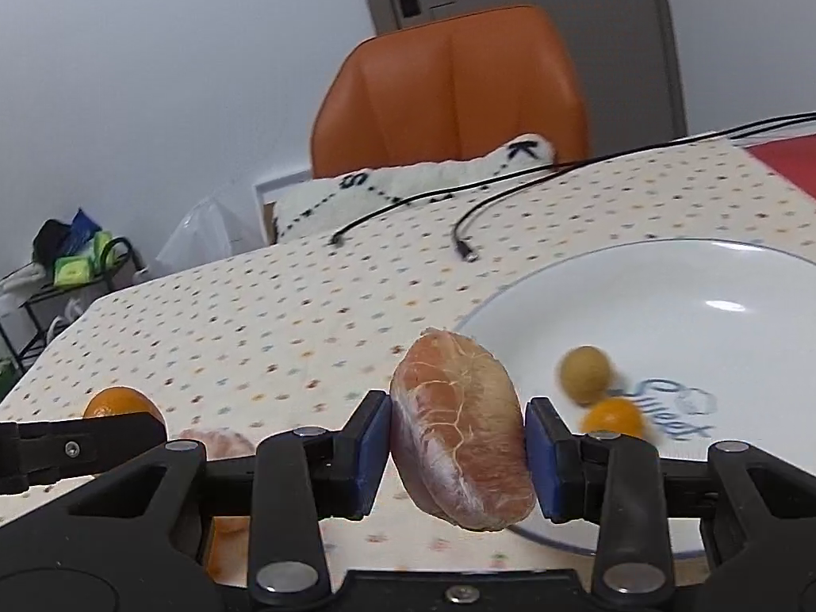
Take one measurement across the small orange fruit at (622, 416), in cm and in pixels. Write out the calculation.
Physical size ≈ 2.3 cm
Edges: (586, 413), (644, 419)
Size in pixels = √((644 − 586)² + (419 − 413)²) = 58 px
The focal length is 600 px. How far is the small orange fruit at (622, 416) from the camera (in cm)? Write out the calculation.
Depth = focal length × physical size / size in pixels = 600 × 2.3 / 58 = 23.8 cm
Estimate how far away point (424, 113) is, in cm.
96.3
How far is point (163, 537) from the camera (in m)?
0.060
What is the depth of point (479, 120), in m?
0.936
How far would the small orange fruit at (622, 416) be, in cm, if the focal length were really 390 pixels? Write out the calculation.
Depth = focal length × physical size / size in pixels = 390 × 2.3 / 58 = 15.5 cm
